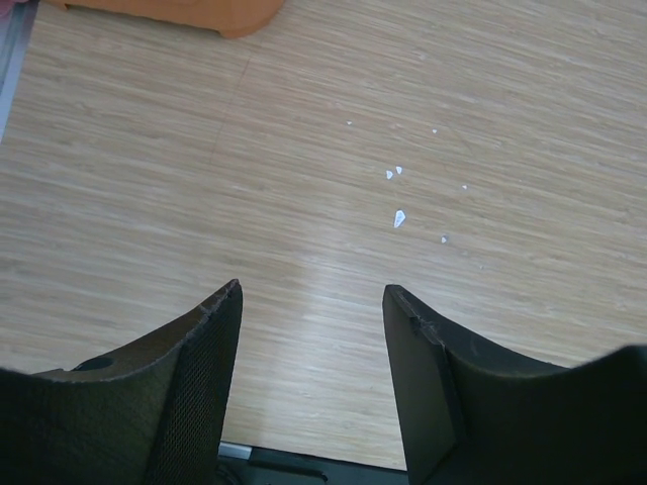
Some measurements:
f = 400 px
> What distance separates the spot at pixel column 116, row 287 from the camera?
Around 33.2 centimeters.
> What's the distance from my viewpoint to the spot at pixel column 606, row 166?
I'd say 39.0 centimeters.
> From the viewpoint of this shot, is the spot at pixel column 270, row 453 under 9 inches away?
No
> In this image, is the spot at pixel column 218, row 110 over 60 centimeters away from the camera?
No
